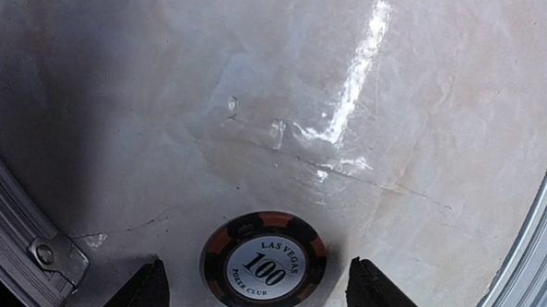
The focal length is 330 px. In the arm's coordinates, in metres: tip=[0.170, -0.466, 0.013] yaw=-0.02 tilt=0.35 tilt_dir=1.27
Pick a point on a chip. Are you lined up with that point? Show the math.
Chip: pixel (263, 260)
Where the gripper would land: (255, 271)
Offset right in the image ≈ 0.003 m
Offset up in the image ≈ 0.004 m
Image right, in the arm's axes = (cos(yaw), sin(yaw)) = (cos(-0.02), sin(-0.02)) = (1.000, -0.020)
Image up, in the arm's axes = (-sin(yaw), cos(yaw)) = (0.020, 1.000)
Move = offset right × image right + offset up × image up = 0.003 × (1.000, -0.020) + 0.004 × (0.020, 1.000) = (0.003, 0.004) m
Target = tip + move = (0.170, -0.466) + (0.003, 0.004) = (0.173, -0.462) m
Distance to move = √(0.003² + 0.004²) = 0.005 m
Lined up (within 0.02 m)? 0.005 < 0.02, so yes
